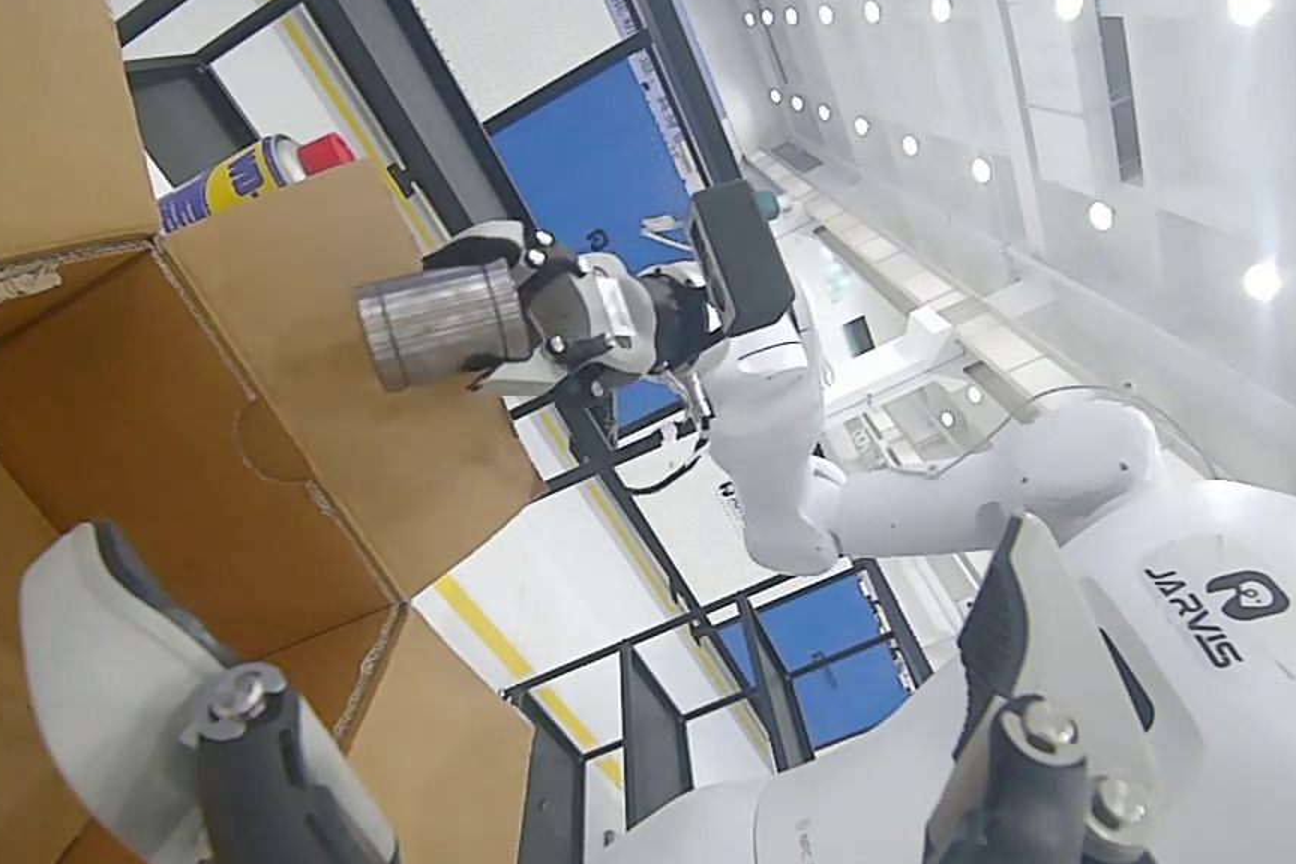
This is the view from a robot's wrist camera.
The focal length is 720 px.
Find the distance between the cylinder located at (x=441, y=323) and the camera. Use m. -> 0.372 metres.
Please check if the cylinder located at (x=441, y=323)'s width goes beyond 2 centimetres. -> Yes.
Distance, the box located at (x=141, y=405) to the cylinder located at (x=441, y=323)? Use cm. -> 16.2 centimetres.
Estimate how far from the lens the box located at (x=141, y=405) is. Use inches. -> 14.4 inches.
